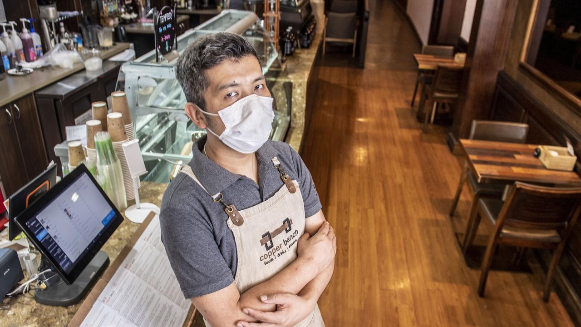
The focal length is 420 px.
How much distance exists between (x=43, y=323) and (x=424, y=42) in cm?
905

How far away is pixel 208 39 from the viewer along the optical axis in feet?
3.60

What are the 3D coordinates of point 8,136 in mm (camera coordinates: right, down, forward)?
(-2326, -219, 3480)

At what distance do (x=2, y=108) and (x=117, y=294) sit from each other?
2.79 meters

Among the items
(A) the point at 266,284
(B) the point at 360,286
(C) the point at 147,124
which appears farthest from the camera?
(B) the point at 360,286

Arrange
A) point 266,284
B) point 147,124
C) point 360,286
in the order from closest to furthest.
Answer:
point 266,284
point 147,124
point 360,286

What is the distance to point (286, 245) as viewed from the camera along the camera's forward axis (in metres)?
1.30

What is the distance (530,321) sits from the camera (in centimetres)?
269

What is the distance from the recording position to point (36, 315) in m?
1.33

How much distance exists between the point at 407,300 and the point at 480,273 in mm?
663

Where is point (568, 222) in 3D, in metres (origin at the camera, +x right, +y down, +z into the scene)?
(1.74, 0.37, 2.64)

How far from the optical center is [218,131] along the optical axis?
1180mm

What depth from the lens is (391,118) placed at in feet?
19.0

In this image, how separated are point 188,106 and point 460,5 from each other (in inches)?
290

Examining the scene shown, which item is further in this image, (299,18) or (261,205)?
(299,18)

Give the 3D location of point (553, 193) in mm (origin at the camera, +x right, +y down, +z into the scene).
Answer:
(1532, 176, 2455)

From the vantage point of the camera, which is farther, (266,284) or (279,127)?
(279,127)

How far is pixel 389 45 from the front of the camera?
382 inches

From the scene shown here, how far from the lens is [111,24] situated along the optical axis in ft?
18.8

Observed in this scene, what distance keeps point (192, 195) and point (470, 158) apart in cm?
253

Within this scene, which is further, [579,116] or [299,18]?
[299,18]

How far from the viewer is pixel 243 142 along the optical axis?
1.20 metres

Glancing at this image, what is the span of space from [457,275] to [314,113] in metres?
3.26
